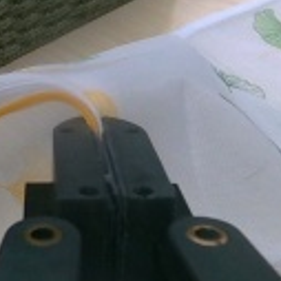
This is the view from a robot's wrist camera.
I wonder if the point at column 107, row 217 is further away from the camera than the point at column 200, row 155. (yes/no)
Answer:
No.
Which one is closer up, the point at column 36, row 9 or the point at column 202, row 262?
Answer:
The point at column 202, row 262.
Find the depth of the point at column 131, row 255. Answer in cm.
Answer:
~8.1 cm.
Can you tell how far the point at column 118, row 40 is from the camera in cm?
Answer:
~36.6 cm.
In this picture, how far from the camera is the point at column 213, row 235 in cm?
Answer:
~7.4 cm.
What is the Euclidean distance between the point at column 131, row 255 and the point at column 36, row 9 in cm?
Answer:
~29.2 cm.
